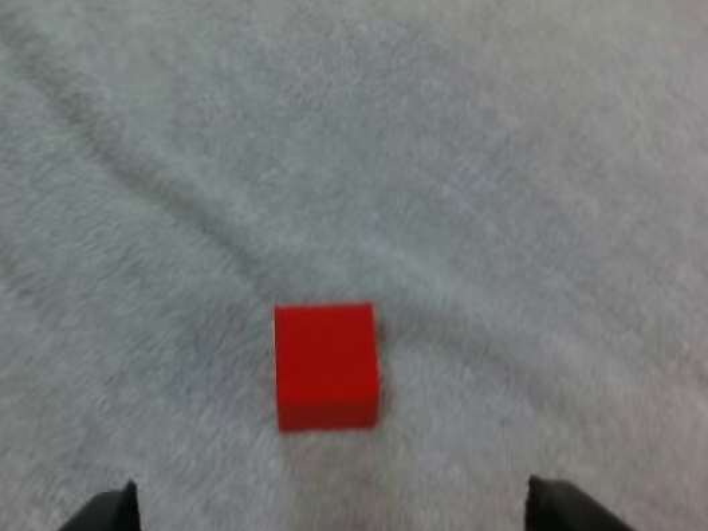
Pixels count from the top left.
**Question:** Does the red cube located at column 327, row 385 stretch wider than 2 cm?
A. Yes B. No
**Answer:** A

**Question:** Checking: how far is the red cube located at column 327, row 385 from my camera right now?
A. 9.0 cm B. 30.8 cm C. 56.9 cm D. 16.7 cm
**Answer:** B

